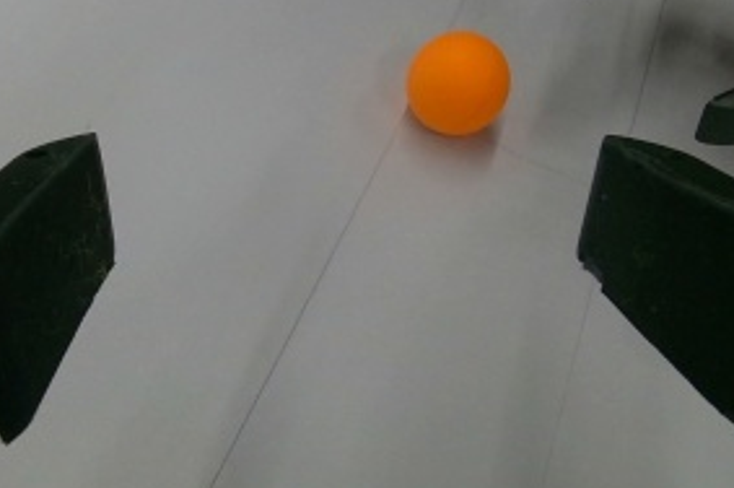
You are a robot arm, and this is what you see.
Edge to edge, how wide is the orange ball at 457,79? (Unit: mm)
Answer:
38 millimetres
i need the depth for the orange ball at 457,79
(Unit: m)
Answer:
0.209 metres
